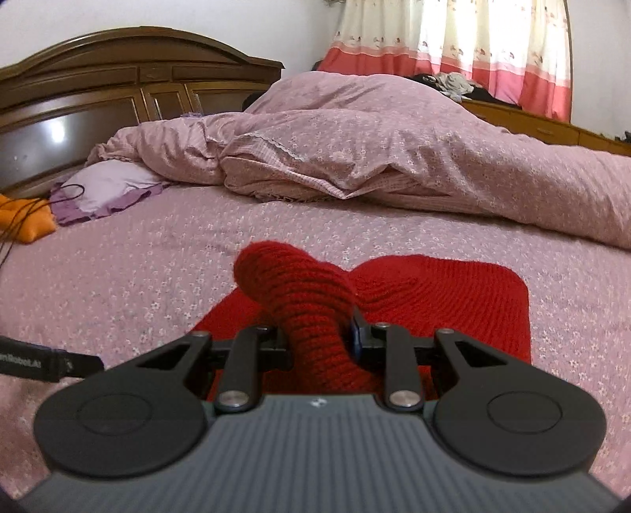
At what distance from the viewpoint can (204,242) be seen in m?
0.43

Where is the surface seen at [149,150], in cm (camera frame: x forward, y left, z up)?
(71.4, 49.0, 26.6)

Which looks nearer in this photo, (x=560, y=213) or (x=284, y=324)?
(x=284, y=324)

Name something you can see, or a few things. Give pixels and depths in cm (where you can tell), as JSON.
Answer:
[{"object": "wooden headboard", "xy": [118, 91], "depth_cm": 89.3}, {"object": "lilac pillow", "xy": [107, 190], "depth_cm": 60.5}, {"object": "red knitted garment", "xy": [454, 296]}, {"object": "flowered pink bed sheet", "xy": [158, 284], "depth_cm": 32.2}, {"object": "rumpled pink duvet", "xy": [375, 158], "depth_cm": 52.1}, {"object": "orange cushion", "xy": [24, 221]}]

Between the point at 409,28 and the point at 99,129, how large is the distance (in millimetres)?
2436

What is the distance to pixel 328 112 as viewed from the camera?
2.025ft

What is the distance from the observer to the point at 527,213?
0.45 metres

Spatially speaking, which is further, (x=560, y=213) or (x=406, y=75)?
(x=406, y=75)

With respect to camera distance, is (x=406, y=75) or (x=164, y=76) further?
(x=406, y=75)

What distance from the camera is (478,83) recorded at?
6.638 ft

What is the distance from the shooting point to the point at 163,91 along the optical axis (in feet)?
3.56

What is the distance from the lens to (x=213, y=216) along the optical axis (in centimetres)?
53.7

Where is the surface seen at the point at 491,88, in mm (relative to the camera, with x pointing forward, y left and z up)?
(1943, -1478, 1319)

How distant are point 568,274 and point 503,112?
1973 millimetres

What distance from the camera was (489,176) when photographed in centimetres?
46.1

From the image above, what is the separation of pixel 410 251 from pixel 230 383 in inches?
14.92

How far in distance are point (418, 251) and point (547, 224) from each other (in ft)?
1.00

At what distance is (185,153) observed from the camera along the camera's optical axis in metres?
0.67
